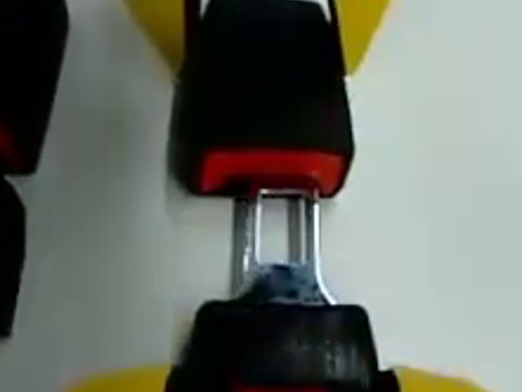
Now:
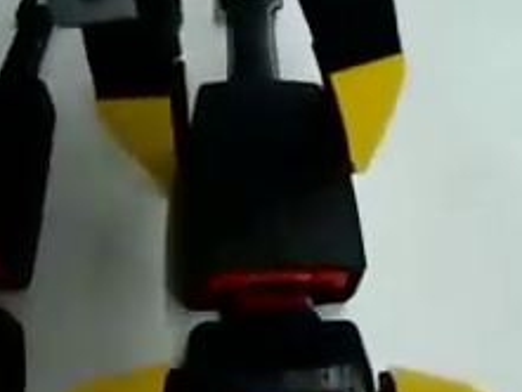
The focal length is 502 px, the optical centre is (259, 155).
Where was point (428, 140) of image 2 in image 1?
[418, 65]
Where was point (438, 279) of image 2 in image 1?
[423, 186]
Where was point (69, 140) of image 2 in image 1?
[81, 49]
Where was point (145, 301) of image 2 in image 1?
[145, 190]
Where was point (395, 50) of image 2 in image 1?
out of view
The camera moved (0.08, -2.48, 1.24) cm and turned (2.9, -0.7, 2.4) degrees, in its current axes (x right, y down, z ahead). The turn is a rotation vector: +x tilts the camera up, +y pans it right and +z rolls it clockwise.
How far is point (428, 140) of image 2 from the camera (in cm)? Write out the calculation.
Match in image 1: (418, 65)
Lens distortion: too large to triangulate
Estimated depth ~ 19.2 cm
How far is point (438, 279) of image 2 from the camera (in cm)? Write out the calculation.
Match in image 1: (423, 186)
Lens distortion: too large to triangulate
Estimated depth ~ 16.0 cm
